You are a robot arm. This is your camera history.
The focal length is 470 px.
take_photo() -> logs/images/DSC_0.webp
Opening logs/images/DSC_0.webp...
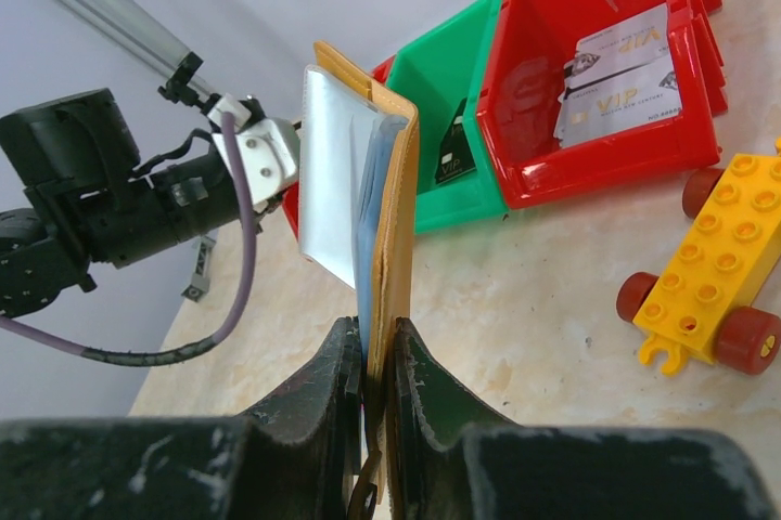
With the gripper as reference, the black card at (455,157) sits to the right.
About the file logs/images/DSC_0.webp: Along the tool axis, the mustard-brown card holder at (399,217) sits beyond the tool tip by 9 mm.
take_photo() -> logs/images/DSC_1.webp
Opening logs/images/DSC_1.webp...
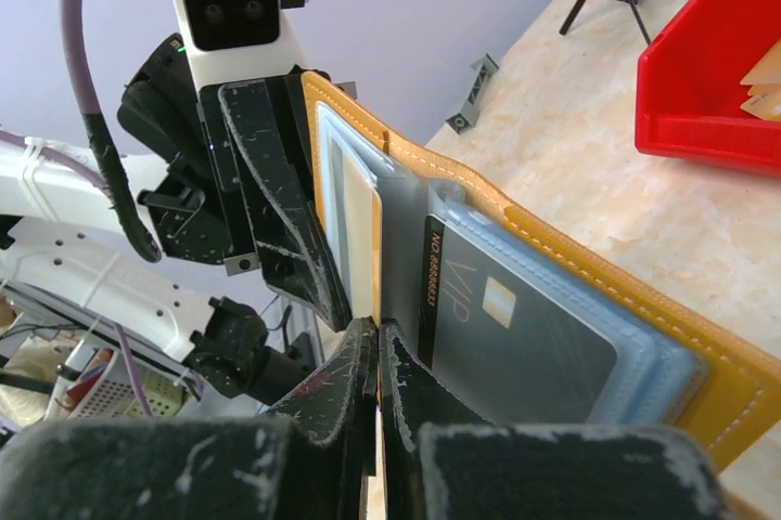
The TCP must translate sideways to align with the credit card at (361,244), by 5 mm to the left.
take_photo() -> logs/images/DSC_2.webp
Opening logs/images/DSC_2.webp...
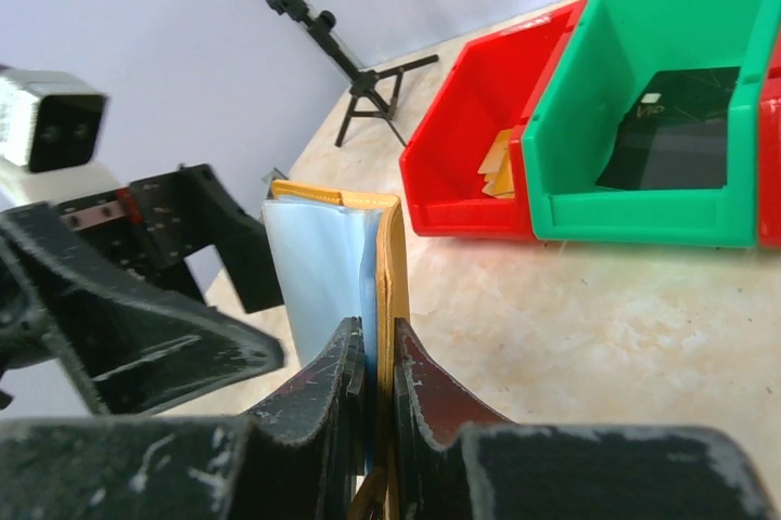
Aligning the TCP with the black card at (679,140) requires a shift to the right.
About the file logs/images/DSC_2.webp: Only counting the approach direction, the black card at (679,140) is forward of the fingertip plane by 178 mm.
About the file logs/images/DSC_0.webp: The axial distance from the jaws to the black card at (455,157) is 262 mm.
